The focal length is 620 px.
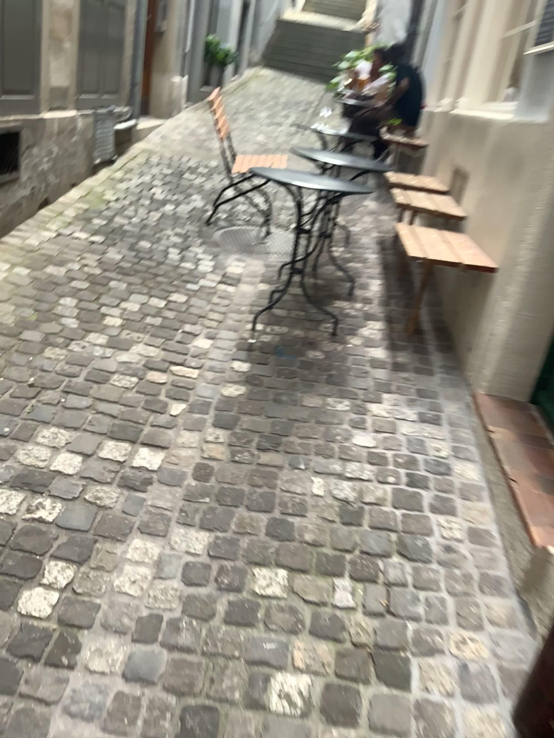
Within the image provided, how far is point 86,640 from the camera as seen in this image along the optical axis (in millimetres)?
1514

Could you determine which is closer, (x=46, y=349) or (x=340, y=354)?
(x=46, y=349)

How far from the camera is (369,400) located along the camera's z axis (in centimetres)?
261

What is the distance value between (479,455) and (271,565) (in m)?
0.97

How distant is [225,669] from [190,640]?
118 millimetres

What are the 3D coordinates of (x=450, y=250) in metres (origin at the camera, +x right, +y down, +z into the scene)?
(0.79, -0.50, 2.82)

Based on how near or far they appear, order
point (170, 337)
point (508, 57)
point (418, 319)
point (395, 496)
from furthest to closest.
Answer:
1. point (508, 57)
2. point (418, 319)
3. point (170, 337)
4. point (395, 496)

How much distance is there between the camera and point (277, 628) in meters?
1.61

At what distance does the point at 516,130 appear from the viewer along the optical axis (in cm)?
270

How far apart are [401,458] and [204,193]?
3.32 m

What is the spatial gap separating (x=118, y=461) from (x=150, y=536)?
347 mm

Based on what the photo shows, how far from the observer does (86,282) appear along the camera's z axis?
319 cm

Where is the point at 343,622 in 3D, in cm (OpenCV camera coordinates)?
(18, 69, 164)

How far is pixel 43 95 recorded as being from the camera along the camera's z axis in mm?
3639

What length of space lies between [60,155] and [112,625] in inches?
130

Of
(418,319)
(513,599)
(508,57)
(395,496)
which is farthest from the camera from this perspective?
(508,57)

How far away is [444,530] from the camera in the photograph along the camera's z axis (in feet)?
6.45

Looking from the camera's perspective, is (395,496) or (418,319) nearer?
(395,496)

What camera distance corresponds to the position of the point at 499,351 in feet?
8.34

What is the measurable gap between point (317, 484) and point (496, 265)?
137 centimetres

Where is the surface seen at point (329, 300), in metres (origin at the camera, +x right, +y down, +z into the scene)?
(0.30, -0.35, 3.51)

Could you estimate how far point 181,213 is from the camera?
14.5ft
